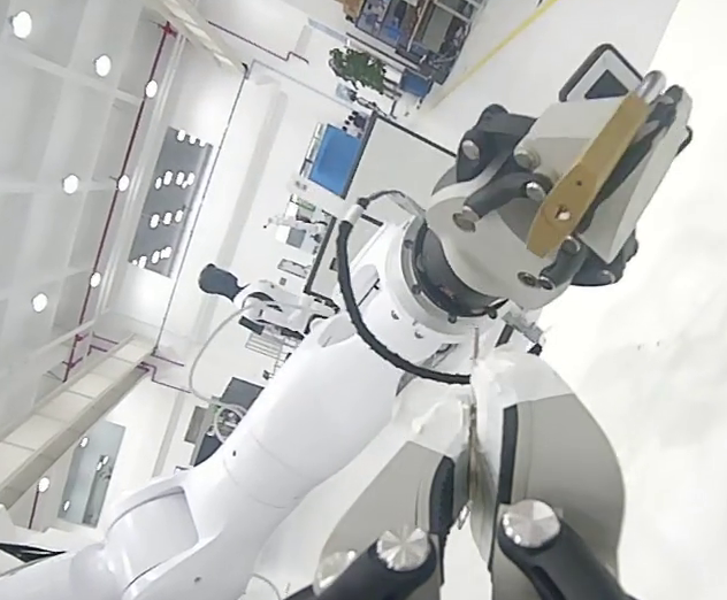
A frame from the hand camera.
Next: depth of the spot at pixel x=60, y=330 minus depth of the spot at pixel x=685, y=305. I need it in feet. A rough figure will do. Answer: ~24 ft
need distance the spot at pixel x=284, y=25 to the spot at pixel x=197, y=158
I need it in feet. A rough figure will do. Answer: ~6 ft
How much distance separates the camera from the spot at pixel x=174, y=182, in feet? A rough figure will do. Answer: ~25 ft
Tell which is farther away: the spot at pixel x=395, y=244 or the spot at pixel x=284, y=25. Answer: the spot at pixel x=284, y=25
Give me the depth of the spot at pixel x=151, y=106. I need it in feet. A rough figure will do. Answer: ~24 ft
